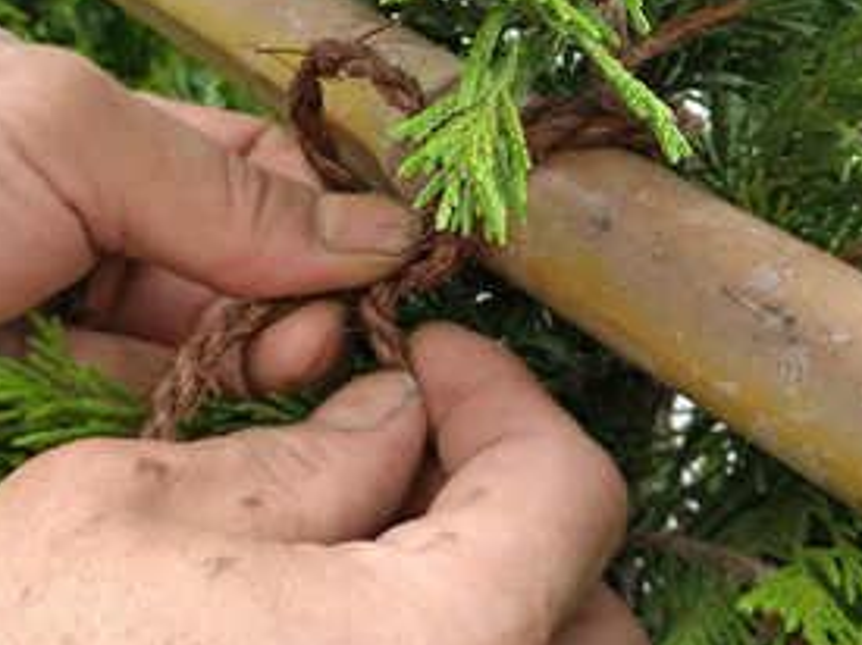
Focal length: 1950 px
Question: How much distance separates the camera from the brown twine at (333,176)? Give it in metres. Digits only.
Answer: 0.313

